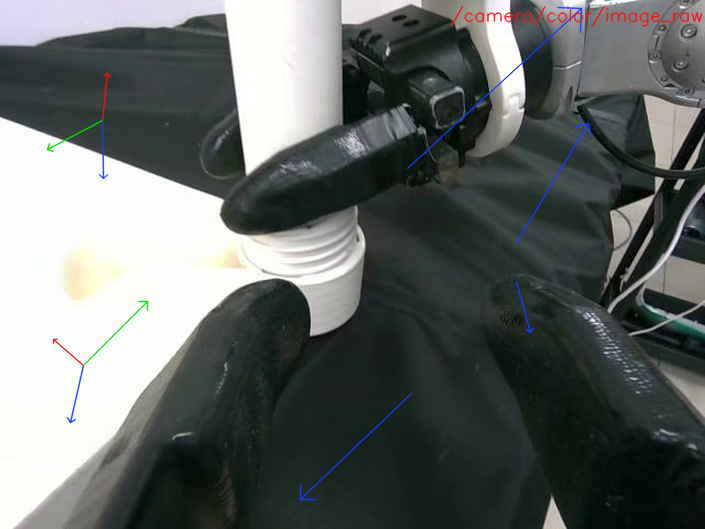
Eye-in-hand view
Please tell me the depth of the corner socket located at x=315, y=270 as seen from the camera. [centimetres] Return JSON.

{"estimate_cm": 17}

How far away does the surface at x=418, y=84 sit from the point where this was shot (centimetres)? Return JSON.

{"estimate_cm": 14}

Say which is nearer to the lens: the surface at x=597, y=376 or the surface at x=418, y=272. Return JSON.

{"estimate": "surface at x=597, y=376"}

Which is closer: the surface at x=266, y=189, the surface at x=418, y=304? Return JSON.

{"estimate": "surface at x=266, y=189"}

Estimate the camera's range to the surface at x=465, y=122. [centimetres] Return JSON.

{"estimate_cm": 15}

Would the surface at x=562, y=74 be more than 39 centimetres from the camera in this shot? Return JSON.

{"estimate": false}

